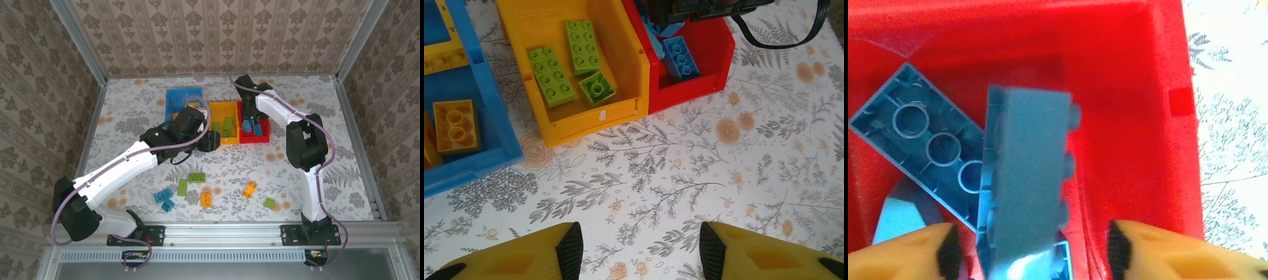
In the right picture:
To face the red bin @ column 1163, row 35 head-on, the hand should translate 1.2 inches to the right and 2.2 inches up.
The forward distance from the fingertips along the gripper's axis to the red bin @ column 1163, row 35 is 0.4 inches.
